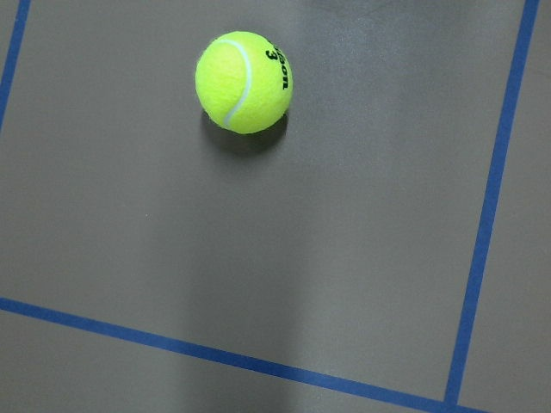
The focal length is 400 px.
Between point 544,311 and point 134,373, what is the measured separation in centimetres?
31.7

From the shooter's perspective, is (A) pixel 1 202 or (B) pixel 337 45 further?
(A) pixel 1 202

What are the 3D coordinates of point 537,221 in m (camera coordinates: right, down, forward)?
(0.195, 0.012, 0.294)

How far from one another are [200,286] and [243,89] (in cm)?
15.6

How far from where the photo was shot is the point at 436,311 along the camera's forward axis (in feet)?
0.980

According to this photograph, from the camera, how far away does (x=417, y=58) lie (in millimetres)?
305

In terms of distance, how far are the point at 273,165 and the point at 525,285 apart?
20.9 cm

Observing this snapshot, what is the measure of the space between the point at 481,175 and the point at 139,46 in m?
0.289

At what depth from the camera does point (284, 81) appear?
26.6 centimetres

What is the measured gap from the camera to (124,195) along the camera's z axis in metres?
0.322

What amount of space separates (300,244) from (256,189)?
0.055 meters

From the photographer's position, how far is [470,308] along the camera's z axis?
0.297 m

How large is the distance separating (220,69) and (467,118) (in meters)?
0.188

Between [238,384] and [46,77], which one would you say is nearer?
[238,384]

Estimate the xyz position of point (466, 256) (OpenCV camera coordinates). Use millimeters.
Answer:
(143, 39, 298)

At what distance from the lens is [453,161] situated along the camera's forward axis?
11.84 inches

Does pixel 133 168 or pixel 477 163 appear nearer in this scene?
pixel 477 163

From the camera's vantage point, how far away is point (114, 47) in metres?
0.327

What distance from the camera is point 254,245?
1.023 ft

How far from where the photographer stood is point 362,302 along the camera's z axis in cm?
30.4

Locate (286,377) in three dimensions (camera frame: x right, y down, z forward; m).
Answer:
(0.008, 0.133, 0.307)
